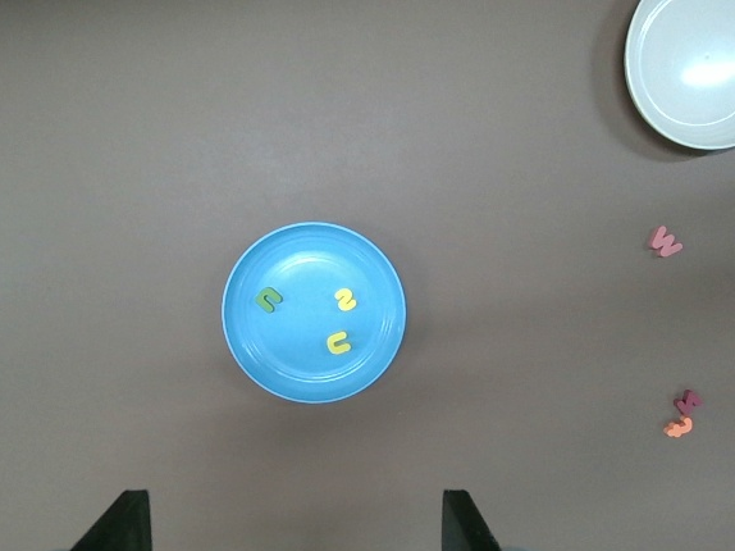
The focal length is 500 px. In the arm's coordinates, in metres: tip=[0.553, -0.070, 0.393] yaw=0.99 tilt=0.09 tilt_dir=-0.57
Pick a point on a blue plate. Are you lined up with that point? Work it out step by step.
Blue plate: pixel (313, 297)
Spot straight below the gripper: (319, 306)
Error right in the image ≈ -0.007 m
Error up in the image ≈ 0.010 m
Image right, in the arm's axes = (cos(yaw), sin(yaw)) = (cos(0.99), sin(0.99)) = (0.549, 0.836)
Image up, in the arm's axes = (-sin(yaw), cos(yaw)) = (-0.836, 0.549)
Move = error right × image right + error up × image up = -0.007 × (0.549, 0.836) + 0.010 × (-0.836, 0.549) = (-0.012, 0.000) m
Target = tip + move = (0.553, -0.070) + (-0.012, 0.000) = (0.541, -0.070) m
Length of the move = √((-0.012)² + 0.000²) = 0.012 m
Lined up (within 0.02 m)? 0.012 < 0.02, so yes
